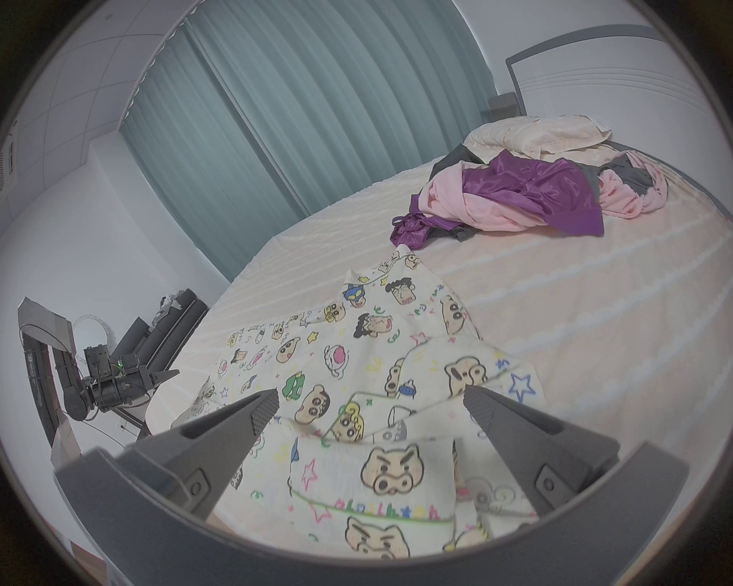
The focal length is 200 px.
> Which of these is closer to the viewer: the point at [359, 194] or the point at [515, 243]?
The point at [515, 243], by the look of it.
> From where this photo was taken, how far away is the point at [547, 306]?
The point at [547, 306] sits about 173mm away.
> Give me the range from the camera to the point at [219, 301].
That's 927mm.
> Need depth of the point at [414, 311] from the camera.
Roughly 255mm from the viewpoint.
> In this image, is the point at [417, 117] over 500mm away from the camera? (yes/no)
yes
> Work out how far the point at [411, 147] is from the camera's viewpoint.
Close to 1181mm.
